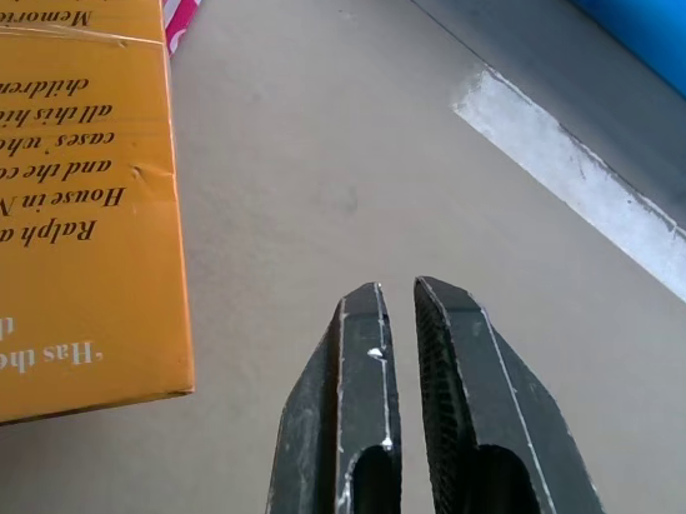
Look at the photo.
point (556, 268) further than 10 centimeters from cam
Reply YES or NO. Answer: YES
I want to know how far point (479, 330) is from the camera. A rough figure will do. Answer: about 7 centimeters
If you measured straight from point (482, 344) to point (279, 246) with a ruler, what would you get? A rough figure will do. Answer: about 11 centimeters
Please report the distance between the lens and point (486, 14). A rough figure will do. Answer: about 24 centimeters
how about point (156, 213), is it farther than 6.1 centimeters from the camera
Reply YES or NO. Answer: YES
